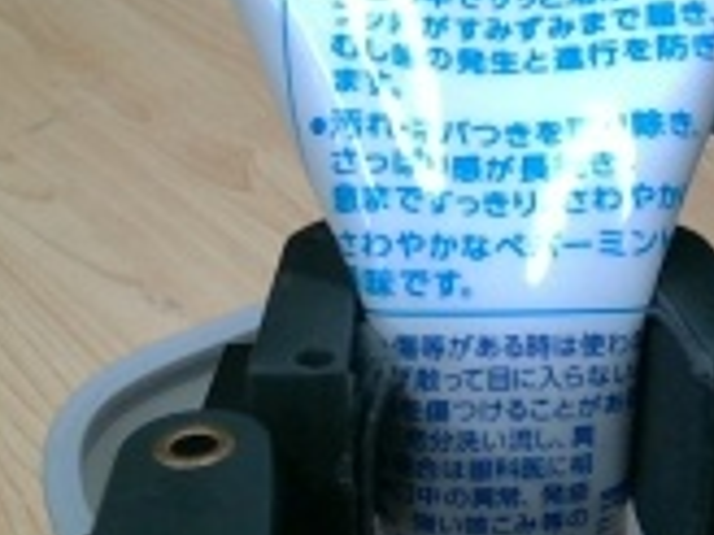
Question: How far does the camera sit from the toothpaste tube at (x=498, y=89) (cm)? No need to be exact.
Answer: Looking through the camera, the toothpaste tube at (x=498, y=89) is about 8 centimetres away.

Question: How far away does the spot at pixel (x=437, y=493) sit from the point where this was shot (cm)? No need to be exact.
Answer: Along the camera's viewing axis, the spot at pixel (x=437, y=493) is 8 centimetres out.

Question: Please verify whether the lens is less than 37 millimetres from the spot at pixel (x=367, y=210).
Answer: no

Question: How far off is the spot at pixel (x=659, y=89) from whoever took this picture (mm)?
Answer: Along the camera's viewing axis, the spot at pixel (x=659, y=89) is 79 millimetres out.

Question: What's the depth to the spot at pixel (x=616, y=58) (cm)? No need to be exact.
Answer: The distance from the camera to the spot at pixel (x=616, y=58) is 8 centimetres.

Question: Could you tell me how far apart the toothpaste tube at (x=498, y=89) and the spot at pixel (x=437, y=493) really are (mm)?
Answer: The estimated distance from the spot at pixel (x=437, y=493) to the toothpaste tube at (x=498, y=89) is 36 millimetres.

